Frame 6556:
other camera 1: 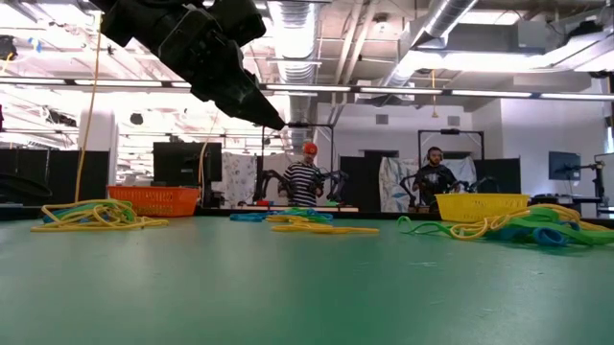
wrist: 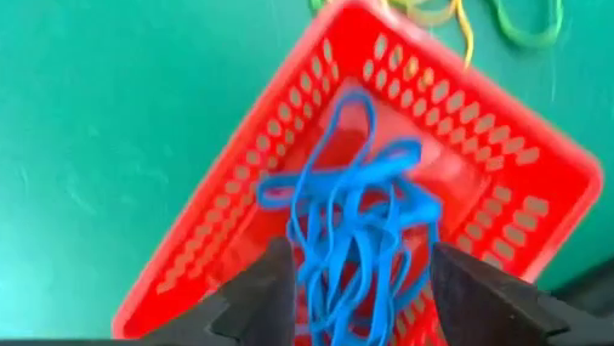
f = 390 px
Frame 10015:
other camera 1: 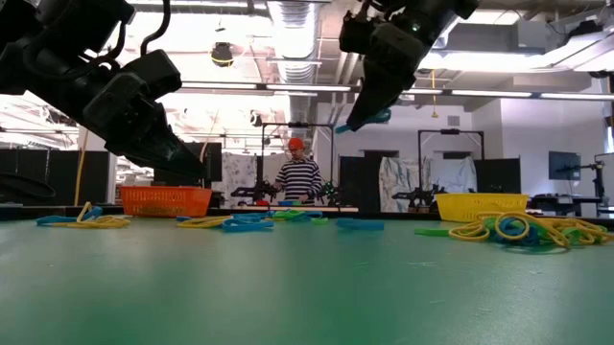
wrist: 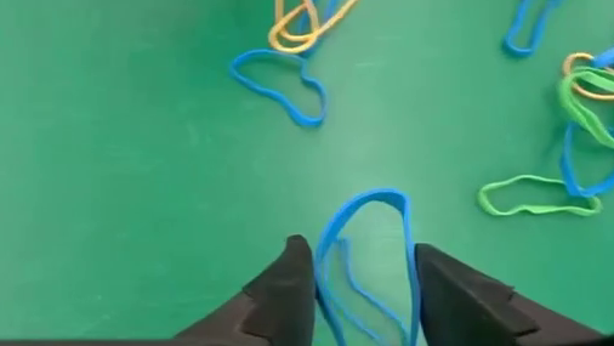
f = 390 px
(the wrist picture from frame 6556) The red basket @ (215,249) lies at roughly 18.2cm from the camera.
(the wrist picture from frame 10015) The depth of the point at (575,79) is 26.4cm.
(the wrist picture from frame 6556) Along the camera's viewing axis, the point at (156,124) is 19.8cm out.
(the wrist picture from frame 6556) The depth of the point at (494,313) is 7.0cm.
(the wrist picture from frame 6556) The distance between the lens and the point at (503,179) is 17.1cm.
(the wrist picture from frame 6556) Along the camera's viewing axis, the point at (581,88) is 17.9cm out.
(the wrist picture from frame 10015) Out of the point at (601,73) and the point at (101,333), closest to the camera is the point at (101,333).
